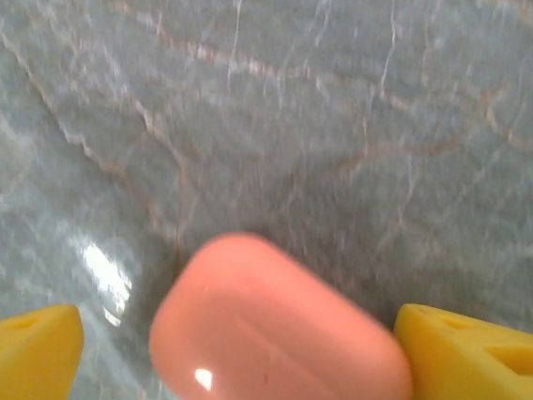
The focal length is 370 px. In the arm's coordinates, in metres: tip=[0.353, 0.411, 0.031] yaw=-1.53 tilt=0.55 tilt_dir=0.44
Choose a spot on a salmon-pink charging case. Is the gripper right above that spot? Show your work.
Salmon-pink charging case: pixel (252, 336)
Spot straight below the gripper: (237, 321)
Offset right in the image ≈ 0.006 m
Offset up in the image ≈ 0.001 m
Image right, in the arm's axes = (cos(yaw), sin(yaw)) = (cos(-1.53), sin(-1.53)) = (0.041, -0.999)
Image up, in the arm's axes = (-sin(yaw), cos(yaw)) = (0.999, 0.041)
Move = offset right × image right + offset up × image up = 0.006 × (0.041, -0.999) + 0.001 × (0.999, 0.041) = (0.001, -0.006) m
Target = tip + move = (0.353, 0.411) + (0.001, -0.006) = (0.354, 0.405) m
Distance to move = √(0.001² + (-0.006)²) = 0.006 m
Lined up (within 0.02 m)? 0.006 < 0.02, so yes
